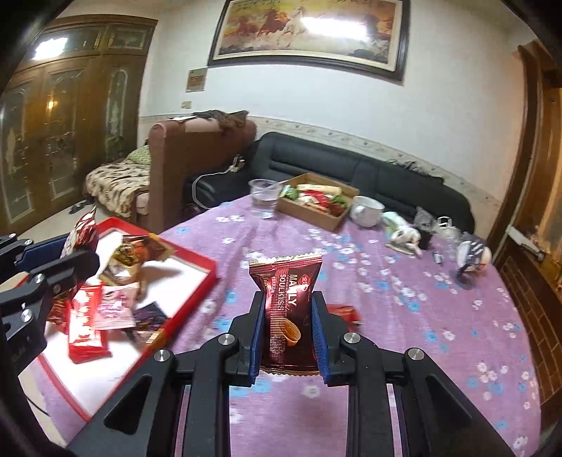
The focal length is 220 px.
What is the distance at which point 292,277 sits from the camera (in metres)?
0.124

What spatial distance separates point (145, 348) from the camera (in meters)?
0.153

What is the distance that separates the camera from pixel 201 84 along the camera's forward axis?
176.1cm

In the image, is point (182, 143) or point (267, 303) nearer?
point (267, 303)

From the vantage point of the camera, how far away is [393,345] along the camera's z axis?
0.818 feet

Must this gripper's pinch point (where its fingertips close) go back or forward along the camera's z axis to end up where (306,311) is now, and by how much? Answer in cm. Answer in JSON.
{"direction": "back", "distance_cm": 2.0}

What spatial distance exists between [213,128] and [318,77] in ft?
3.163

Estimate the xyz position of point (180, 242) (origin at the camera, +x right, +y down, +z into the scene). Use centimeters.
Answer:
(-18.5, 0.1, 34.4)

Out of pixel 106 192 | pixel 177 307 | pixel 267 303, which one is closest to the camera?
pixel 267 303

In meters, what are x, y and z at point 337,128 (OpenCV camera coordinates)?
(0.406, -0.919, 1.539)

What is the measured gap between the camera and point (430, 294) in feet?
1.166

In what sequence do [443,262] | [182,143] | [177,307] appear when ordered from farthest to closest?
[182,143], [443,262], [177,307]

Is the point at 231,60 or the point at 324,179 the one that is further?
the point at 231,60

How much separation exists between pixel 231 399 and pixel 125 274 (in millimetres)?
196

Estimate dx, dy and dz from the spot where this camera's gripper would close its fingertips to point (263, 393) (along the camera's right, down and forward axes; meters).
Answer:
(-0.025, 0.115, 0.049)

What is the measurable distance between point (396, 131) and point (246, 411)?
5.956 ft

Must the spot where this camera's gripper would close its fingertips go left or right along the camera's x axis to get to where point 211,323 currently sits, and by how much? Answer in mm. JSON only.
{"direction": "left", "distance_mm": 90}

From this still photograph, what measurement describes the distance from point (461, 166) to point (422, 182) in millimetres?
460

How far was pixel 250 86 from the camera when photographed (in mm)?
1616

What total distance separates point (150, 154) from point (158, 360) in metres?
1.425

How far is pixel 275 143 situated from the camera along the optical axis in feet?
5.137

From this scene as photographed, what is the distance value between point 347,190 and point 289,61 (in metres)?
1.554

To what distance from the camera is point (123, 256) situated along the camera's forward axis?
22.0 cm

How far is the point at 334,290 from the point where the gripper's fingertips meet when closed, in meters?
0.219

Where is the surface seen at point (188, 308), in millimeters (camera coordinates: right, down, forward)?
(-112, 75, 219)

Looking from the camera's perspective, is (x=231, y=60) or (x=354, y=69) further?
(x=231, y=60)

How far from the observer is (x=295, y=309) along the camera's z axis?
0.110m
